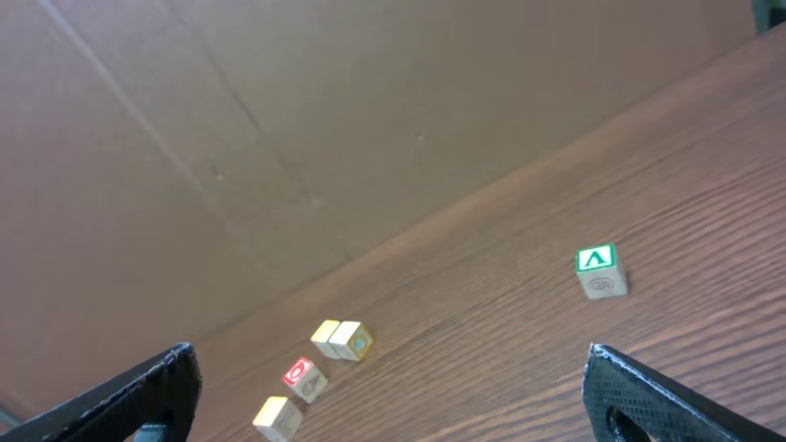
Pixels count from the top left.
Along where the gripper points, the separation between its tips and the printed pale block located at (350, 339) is 26.1 cm.
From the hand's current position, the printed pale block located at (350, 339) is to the left.
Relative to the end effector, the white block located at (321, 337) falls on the left.
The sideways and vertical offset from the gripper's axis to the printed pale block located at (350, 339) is 4.3 cm to the left and 22.1 cm down.
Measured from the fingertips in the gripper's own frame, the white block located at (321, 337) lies 8.0 cm to the left, 24.0 cm down and 28.6 cm forward.
